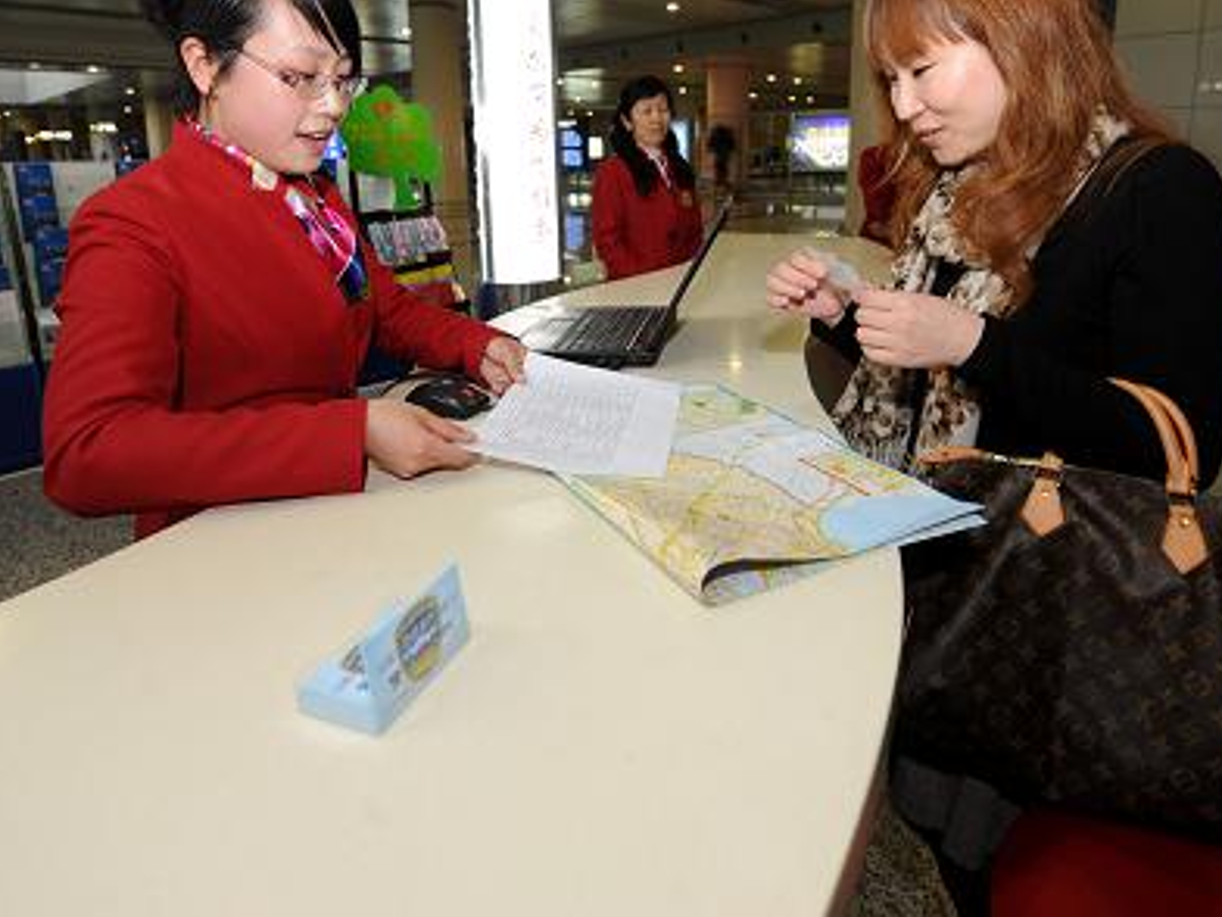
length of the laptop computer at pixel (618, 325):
0.4 meters
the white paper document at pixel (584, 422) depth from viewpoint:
1.3 meters
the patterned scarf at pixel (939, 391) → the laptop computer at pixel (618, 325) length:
0.6 meters
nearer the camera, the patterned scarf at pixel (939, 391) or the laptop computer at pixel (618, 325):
the patterned scarf
